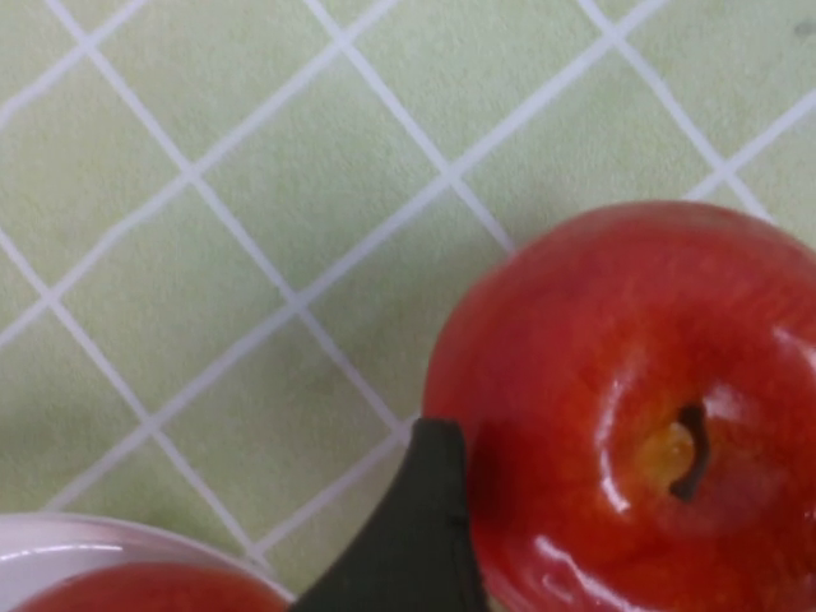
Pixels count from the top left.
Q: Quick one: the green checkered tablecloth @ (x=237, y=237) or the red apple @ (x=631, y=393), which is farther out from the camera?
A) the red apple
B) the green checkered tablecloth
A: B)
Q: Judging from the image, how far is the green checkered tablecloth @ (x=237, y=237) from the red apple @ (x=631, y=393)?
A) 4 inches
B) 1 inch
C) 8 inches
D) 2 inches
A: A)
